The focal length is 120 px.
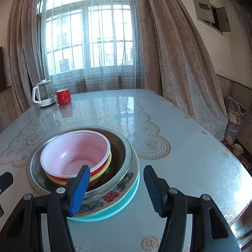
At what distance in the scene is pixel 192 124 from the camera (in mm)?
419

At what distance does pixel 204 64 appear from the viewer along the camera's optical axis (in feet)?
2.994

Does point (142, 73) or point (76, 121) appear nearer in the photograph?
point (76, 121)

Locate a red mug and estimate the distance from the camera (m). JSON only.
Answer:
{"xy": [63, 96], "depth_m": 0.615}

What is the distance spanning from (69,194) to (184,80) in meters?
1.066

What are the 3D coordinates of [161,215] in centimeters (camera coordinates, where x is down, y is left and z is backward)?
(5.9, -2.5, -6.1)

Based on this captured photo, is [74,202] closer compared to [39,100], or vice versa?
[74,202]

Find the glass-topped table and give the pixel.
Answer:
(187, 155)

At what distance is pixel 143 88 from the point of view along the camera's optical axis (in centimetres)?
114.3

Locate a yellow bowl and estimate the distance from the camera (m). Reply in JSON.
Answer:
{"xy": [106, 164], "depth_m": 0.159}

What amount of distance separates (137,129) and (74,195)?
12.70 inches

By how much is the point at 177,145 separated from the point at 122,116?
0.246 metres

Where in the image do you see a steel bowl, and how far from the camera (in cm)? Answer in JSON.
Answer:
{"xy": [125, 150], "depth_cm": 18.0}

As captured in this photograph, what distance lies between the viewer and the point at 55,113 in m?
0.524

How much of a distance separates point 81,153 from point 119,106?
0.380m

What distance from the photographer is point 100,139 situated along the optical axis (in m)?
0.202

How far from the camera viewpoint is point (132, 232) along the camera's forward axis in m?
0.122

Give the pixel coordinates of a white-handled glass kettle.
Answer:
(44, 96)

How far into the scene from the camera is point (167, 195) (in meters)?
0.071

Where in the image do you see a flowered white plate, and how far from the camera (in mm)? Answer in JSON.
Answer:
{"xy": [109, 199], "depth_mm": 126}

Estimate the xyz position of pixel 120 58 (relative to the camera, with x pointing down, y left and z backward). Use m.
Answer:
(-0.673, 0.044, -1.044)

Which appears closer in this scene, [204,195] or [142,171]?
[204,195]

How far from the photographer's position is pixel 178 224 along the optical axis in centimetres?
4.3
